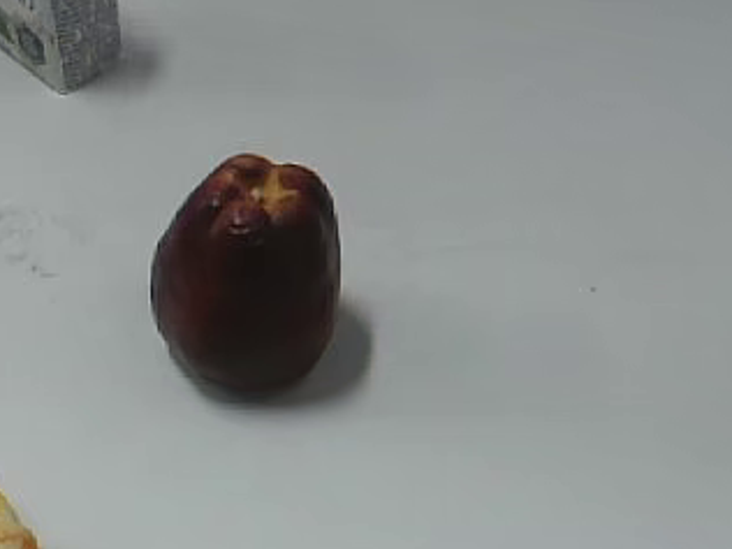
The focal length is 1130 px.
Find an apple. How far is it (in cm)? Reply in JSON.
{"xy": [246, 262], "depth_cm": 38.5}
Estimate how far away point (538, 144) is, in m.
0.514
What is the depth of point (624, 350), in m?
0.437
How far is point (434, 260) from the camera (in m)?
0.473
